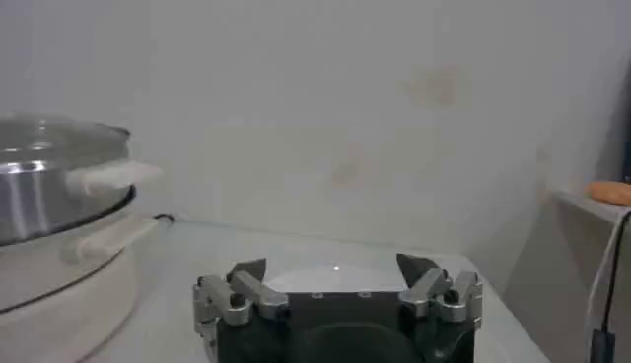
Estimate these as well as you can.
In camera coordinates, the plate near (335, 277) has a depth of 0.480 m.
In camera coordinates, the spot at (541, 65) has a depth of 0.556 m.
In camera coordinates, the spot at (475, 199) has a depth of 0.622 m.
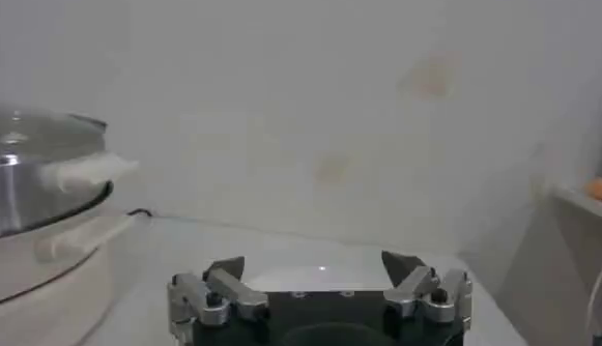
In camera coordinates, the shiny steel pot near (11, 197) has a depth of 0.256 m.
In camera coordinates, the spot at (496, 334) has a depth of 0.427 m.
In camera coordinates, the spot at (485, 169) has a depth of 0.607 m.
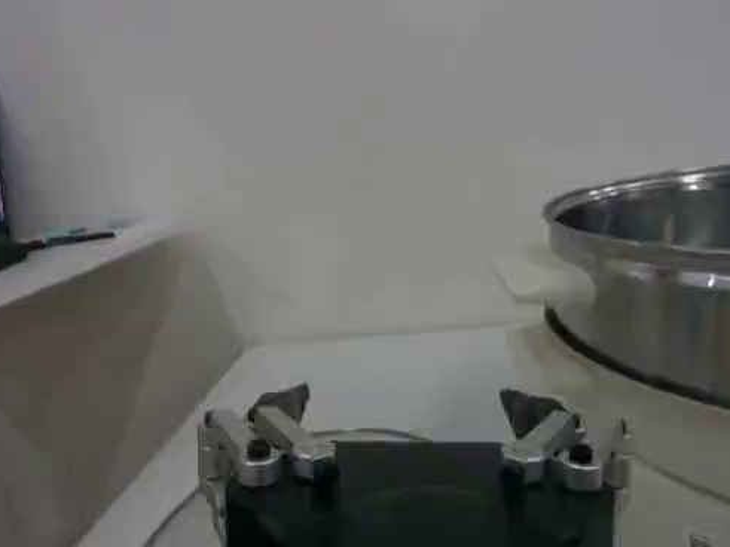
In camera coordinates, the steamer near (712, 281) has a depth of 0.201 m.
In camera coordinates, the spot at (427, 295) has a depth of 0.716 m.
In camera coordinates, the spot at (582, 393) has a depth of 0.291 m.
